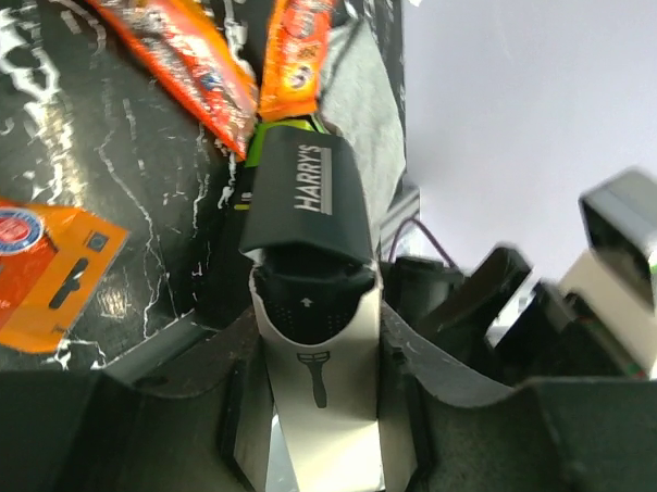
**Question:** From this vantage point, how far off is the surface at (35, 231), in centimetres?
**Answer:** 19.8

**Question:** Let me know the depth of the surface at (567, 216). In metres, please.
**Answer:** 0.686

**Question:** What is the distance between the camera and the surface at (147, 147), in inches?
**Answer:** 11.1

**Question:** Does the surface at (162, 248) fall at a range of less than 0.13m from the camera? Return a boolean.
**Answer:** False

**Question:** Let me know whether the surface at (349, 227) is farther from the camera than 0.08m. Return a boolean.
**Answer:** True

